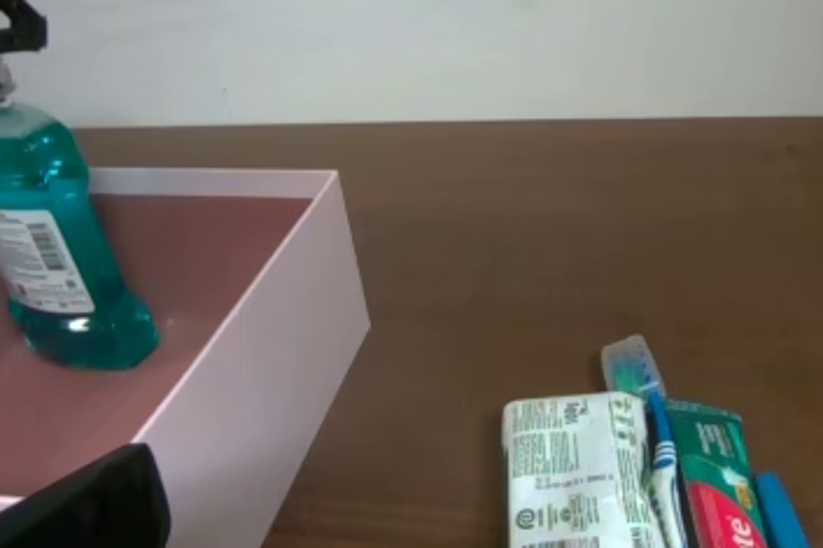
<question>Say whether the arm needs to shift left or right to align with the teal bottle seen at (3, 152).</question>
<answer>left</answer>
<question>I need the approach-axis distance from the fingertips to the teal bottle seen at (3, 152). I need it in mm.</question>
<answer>221 millimetres</answer>
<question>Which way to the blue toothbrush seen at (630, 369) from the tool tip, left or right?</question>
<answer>right</answer>
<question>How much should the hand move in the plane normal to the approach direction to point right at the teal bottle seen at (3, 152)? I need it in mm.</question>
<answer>left: 220 millimetres, then down: 38 millimetres</answer>
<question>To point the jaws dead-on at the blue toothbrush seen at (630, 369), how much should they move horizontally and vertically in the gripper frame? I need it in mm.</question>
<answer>right: 46 millimetres, then down: 139 millimetres</answer>
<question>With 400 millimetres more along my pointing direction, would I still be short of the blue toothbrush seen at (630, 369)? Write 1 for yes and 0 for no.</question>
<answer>0</answer>
